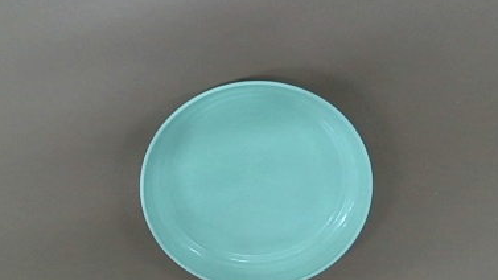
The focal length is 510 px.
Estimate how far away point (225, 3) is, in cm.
40.9
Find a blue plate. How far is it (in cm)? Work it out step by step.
Position in the image: (256, 176)
Edges: (140, 185), (371, 185)
Apparent span = 371 - 140 = 231 px
True span ≈ 19.6 cm
Distance = focal length × true span / apparent span = 510 × 19.6 / 231 = 43.3 cm
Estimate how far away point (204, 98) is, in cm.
41.3
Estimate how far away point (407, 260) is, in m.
0.49
